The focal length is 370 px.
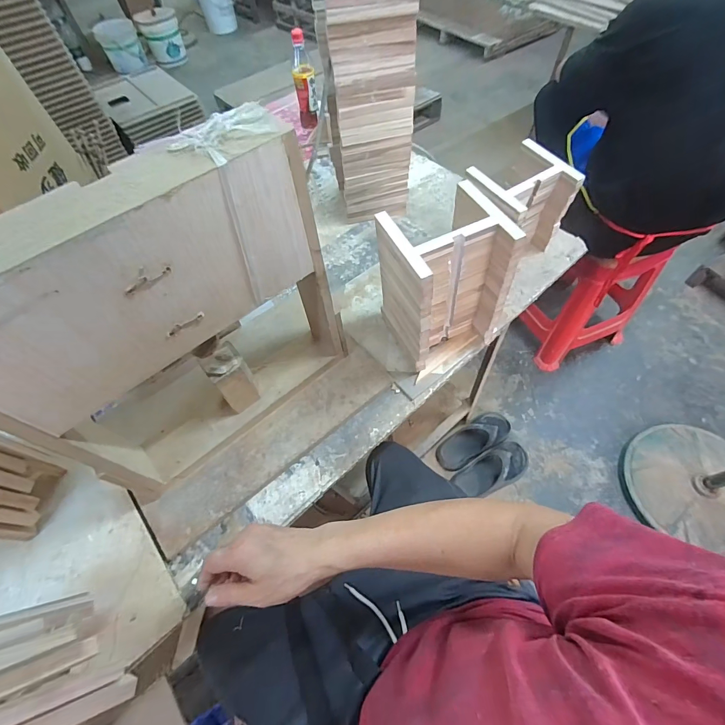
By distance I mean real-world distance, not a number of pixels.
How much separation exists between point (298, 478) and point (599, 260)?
979mm

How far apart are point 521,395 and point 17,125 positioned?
1693 mm

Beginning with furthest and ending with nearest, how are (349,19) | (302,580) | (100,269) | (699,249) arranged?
(699,249) → (349,19) → (302,580) → (100,269)

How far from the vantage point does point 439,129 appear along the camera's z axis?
228.5 cm

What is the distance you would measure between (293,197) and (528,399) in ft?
3.870

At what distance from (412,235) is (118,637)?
0.890m

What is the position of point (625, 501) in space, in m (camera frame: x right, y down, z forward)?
(0.796, 0.420, 1.123)

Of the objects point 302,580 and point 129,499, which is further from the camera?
point 129,499

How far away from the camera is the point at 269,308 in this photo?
0.798m

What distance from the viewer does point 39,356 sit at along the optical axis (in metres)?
0.332

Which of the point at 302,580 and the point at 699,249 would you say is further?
the point at 699,249

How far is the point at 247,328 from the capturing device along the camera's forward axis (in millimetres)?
760

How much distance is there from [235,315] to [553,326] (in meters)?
1.130

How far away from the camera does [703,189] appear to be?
30.87 inches

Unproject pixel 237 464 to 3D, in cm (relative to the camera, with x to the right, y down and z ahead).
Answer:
(-20.5, 16.8, 60.8)

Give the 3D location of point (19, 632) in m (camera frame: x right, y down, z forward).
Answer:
(-0.354, 0.279, 0.383)

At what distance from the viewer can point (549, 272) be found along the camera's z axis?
0.785 m

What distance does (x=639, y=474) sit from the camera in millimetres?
1108

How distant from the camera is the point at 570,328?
48.24 inches

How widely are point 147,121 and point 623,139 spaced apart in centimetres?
202.9

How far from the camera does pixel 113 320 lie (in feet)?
1.177

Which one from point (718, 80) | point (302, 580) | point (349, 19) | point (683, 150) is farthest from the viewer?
point (683, 150)

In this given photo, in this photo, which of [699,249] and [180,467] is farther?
[699,249]
